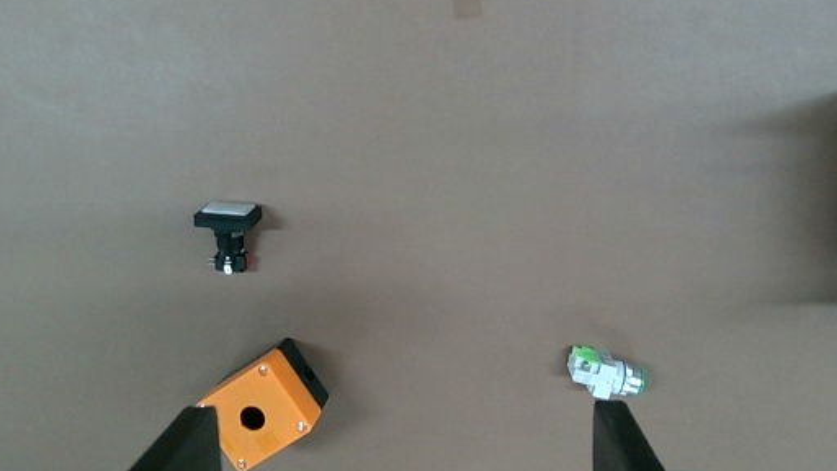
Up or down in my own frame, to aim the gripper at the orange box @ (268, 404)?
down

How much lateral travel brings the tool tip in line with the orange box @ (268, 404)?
14.1cm to the left

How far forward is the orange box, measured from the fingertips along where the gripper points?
34.9cm

